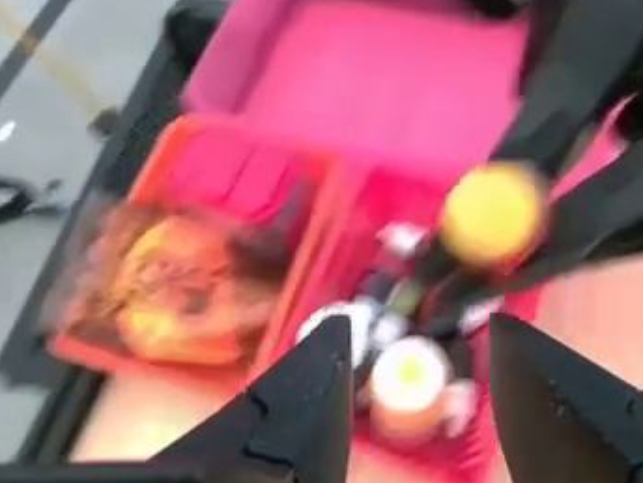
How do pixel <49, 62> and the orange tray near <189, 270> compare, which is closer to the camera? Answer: the orange tray near <189, 270>
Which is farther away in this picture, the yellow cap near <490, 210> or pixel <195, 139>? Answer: pixel <195, 139>
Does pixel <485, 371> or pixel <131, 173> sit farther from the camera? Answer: pixel <131, 173>
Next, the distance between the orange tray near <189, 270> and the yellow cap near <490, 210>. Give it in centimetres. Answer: 24.4 cm
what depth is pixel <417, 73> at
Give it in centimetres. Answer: 43.3 cm
